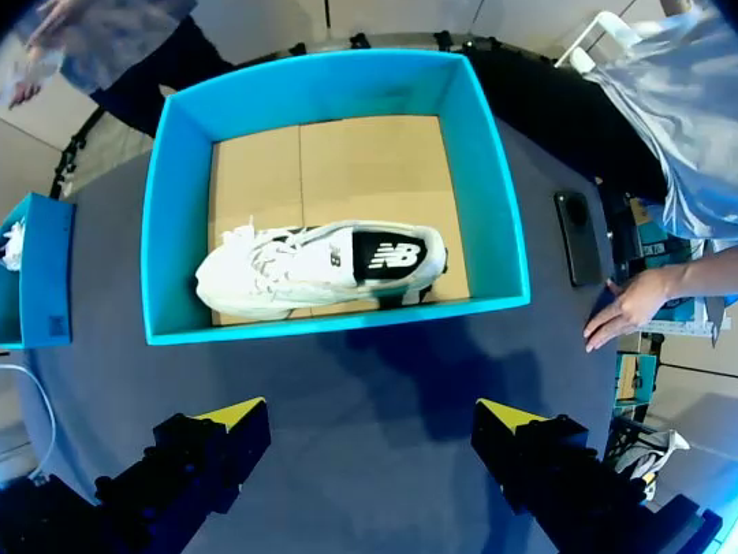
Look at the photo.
- The point at (323, 528) or the point at (313, 296): which one is farther away from the camera?
- The point at (323, 528).
- How far from the camera would you say the point at (582, 103) is? No need to be exact.
- 12 inches.
- How far is the point at (582, 103) away from the point at (409, 137)? No need to be exact.
- 12 inches.
- From this vantage point, how far off is the point at (252, 186)? No need to be exact.
- 15 inches.
- Please report the distance between the lens and the point at (409, 137). No need to be exact.
- 15 inches.
